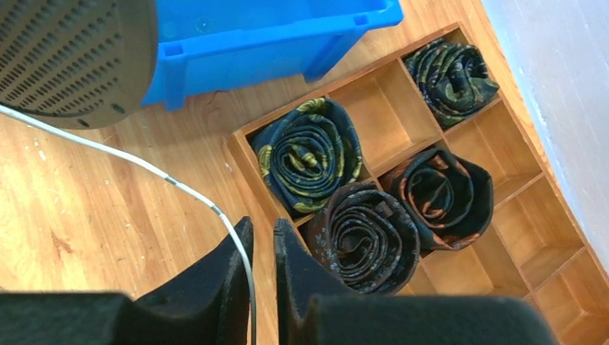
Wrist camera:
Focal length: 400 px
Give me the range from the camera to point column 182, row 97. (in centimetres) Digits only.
32.2
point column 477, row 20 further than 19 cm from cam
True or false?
True
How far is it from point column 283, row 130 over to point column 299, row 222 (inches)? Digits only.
2.9
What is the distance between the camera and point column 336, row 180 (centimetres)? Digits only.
33.1
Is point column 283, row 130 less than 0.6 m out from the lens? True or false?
True
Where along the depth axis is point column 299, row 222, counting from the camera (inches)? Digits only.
12.5
